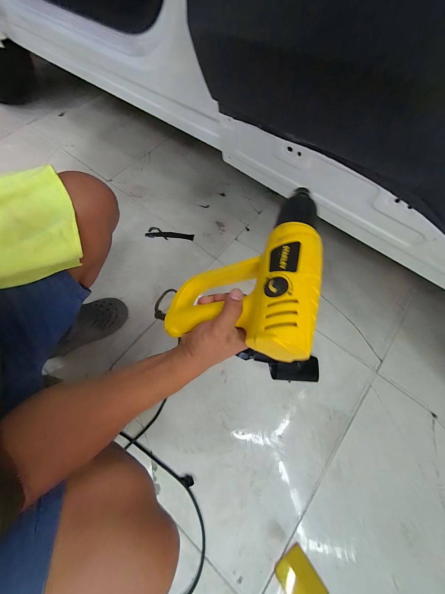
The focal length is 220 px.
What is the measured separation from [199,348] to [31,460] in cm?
20.5

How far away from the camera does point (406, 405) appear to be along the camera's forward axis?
0.627 meters

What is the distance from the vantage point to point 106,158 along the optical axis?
3.255 ft

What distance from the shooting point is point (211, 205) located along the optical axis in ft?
2.905

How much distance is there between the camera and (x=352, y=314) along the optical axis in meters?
0.716

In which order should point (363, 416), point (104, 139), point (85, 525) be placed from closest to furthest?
point (85, 525) → point (363, 416) → point (104, 139)

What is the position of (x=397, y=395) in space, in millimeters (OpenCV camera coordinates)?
(491, 274, 635)

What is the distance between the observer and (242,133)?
0.424 meters

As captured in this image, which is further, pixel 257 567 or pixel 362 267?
pixel 362 267

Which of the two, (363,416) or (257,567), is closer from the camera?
(257,567)

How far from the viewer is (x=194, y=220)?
0.852 m

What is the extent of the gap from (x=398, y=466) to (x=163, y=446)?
599mm

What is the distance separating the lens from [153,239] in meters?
0.820

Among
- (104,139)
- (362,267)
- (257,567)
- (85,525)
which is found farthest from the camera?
(104,139)

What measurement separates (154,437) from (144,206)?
2.592 feet

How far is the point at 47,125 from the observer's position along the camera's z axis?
1.088 meters

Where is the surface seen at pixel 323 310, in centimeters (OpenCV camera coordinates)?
(32.3, 4.1, 71.8)

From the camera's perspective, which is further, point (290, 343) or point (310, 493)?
point (310, 493)

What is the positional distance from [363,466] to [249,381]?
34.8 centimetres

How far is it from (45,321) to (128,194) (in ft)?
2.225

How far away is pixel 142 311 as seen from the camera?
0.713 meters

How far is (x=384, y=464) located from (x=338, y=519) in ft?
0.575

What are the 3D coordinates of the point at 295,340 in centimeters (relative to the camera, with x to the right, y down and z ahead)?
(7.2, 4.3, 22.1)
